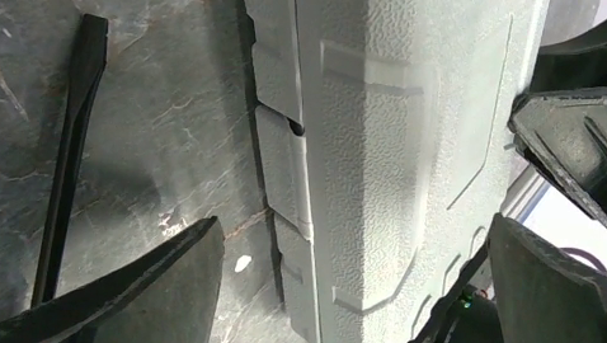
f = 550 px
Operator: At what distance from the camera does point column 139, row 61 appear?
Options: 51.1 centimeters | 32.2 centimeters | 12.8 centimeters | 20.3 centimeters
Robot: 12.8 centimeters
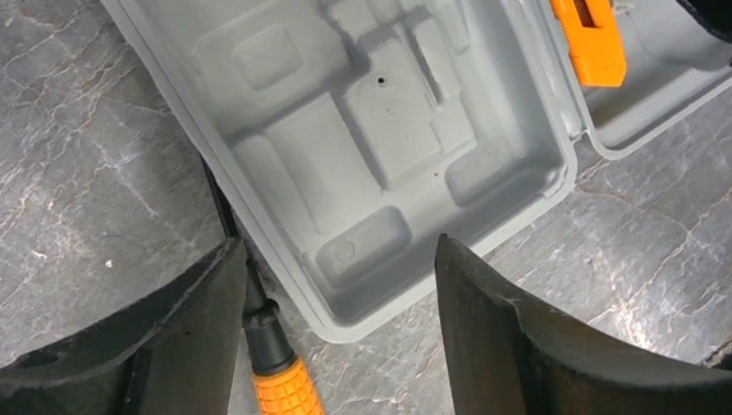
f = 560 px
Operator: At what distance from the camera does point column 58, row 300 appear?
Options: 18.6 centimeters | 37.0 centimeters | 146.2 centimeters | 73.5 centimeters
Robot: 18.6 centimeters
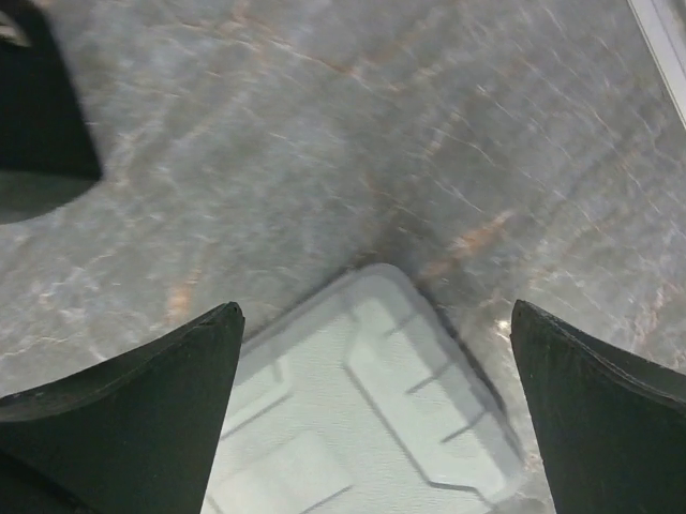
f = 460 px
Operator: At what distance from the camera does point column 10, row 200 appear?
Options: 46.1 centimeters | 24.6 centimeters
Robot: 24.6 centimeters
